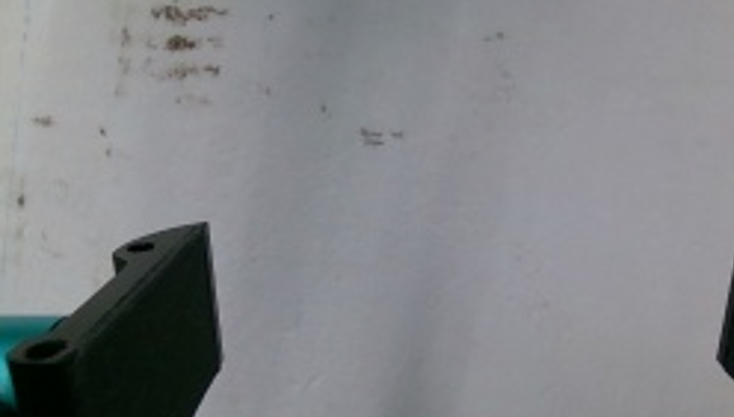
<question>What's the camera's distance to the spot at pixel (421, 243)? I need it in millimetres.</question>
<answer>Close to 243 mm.</answer>
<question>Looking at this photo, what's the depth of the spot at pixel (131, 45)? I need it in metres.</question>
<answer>Estimated at 0.253 m.</answer>
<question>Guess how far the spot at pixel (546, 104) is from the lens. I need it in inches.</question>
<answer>The spot at pixel (546, 104) sits about 9.4 in away.</answer>
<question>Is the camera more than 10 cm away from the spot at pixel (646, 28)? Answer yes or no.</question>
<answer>yes</answer>
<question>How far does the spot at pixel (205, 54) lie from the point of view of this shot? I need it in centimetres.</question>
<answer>Somewhere near 25.1 cm.</answer>
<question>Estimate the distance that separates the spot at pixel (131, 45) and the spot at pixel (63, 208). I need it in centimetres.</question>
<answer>I'd say 6.8 cm.</answer>
